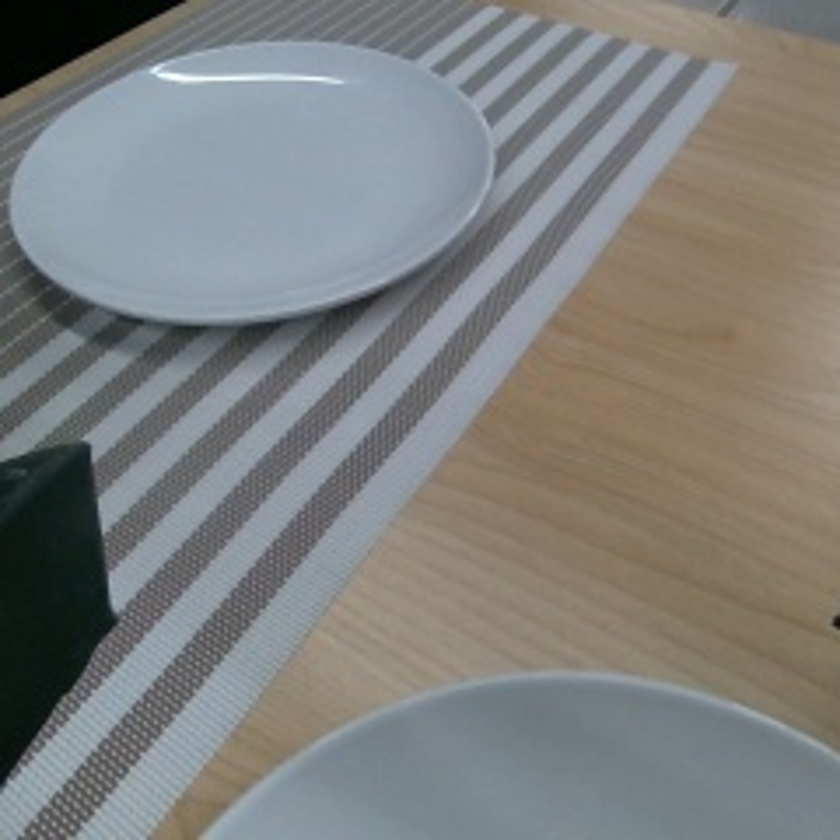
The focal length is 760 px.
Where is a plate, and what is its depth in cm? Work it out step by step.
Location: (260, 176)
Opposite edges: (11, 222), (491, 142)
Size in the image = sqrt((491 - 11)^2 + (222 - 142)^2) = 487 px
Real size: about 19.7 cm
Depth = focal length * real size / size in the image = 760 * 19.7 / 487 = 30.7 cm
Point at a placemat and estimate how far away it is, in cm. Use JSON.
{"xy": [271, 428], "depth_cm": 25.2}
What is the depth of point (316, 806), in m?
0.161
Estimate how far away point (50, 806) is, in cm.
18.1
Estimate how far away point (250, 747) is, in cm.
18.9
